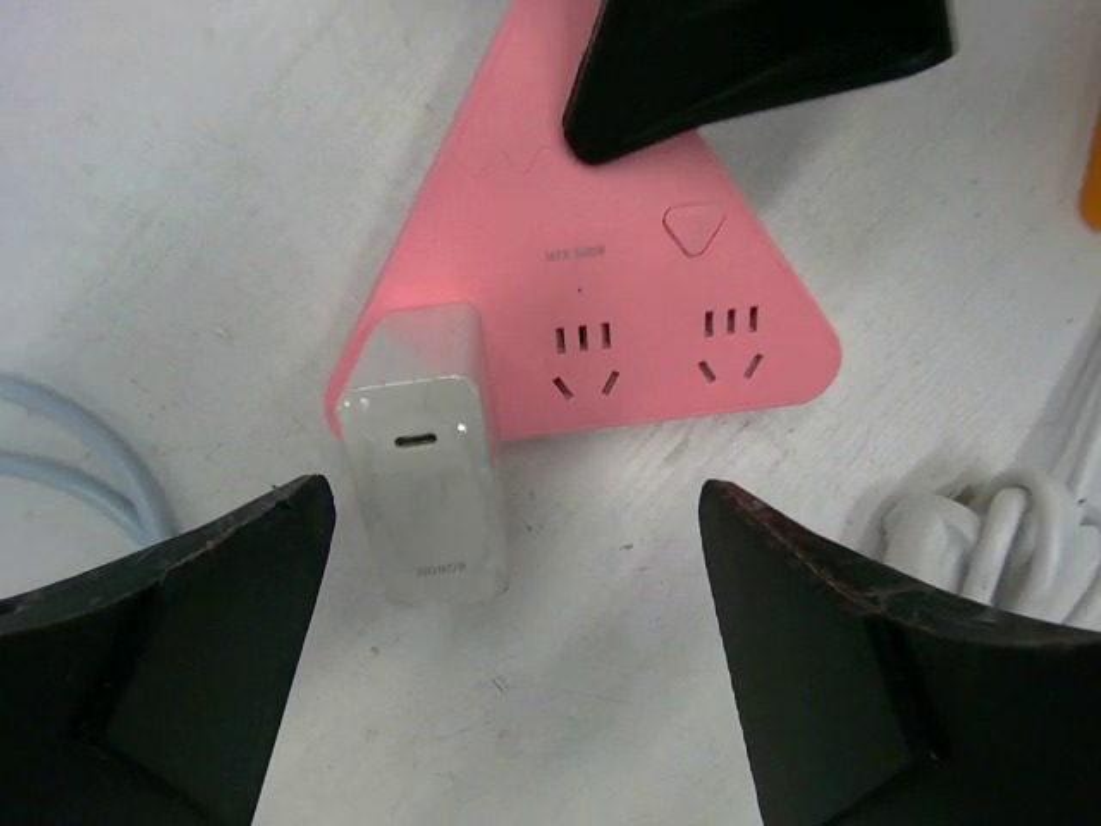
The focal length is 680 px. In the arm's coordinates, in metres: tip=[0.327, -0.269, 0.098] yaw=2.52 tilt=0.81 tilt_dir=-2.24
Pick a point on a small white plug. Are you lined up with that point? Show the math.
Small white plug: at (415, 417)
Spot straight below the gripper: (513, 495)
Offset right in the picture ≈ -0.019 m
Offset up in the picture ≈ 0.018 m
Picture right, in the arm's axes = (cos(yaw), sin(yaw)) = (cos(2.52), sin(2.52)) = (-0.813, 0.582)
Picture up, in the arm's axes = (-sin(yaw), cos(yaw)) = (-0.582, -0.813)
Move = offset right · picture right + offset up · picture up = -0.019 · (-0.813, 0.582) + 0.018 · (-0.582, -0.813) = (0.005, -0.026) m
New position = tip + move = (0.327, -0.269) + (0.005, -0.026) = (0.332, -0.295) m
Distance to move = √(0.005² + (-0.026)²) = 0.026 m
Lined up (within 0.02 m)? 0.026 ≥ 0.02, so no
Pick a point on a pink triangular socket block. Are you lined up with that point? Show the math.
Pink triangular socket block: at (637, 296)
Spot straight below the gripper: (513, 495)
Offset right in the picture ≈ 0.034 m
Offset up in the picture ≈ 0.048 m
Picture right, in the arm's axes = (cos(yaw), sin(yaw)) = (cos(2.52), sin(2.52)) = (-0.813, 0.582)
Picture up, in the arm's axes = (-sin(yaw), cos(yaw)) = (-0.582, -0.813)
Move = offset right · picture right + offset up · picture up = 0.034 · (-0.813, 0.582) + 0.048 · (-0.582, -0.813) = (-0.056, -0.019) m
New position = tip + move = (0.327, -0.269) + (-0.056, -0.019) = (0.271, -0.288) m
Distance to move = √((-0.056)² + (-0.019)²) = 0.059 m
Lined up (within 0.02 m)? 0.059 ≥ 0.02, so no
